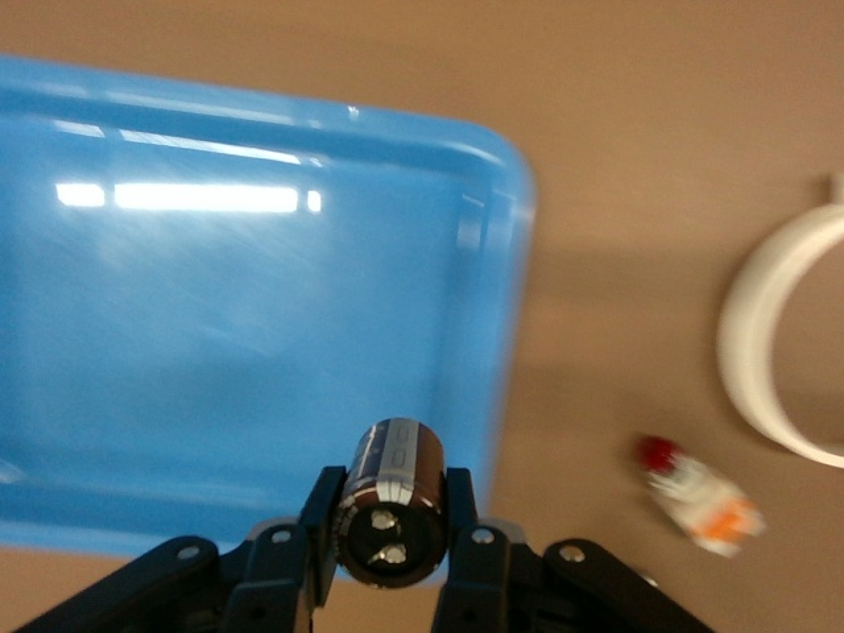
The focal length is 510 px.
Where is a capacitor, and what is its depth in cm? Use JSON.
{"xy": [388, 534], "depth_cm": 12.8}
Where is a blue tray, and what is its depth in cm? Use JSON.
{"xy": [247, 277], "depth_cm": 29.6}
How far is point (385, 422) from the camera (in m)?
0.161
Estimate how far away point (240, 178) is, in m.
0.286
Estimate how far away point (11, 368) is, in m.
0.299
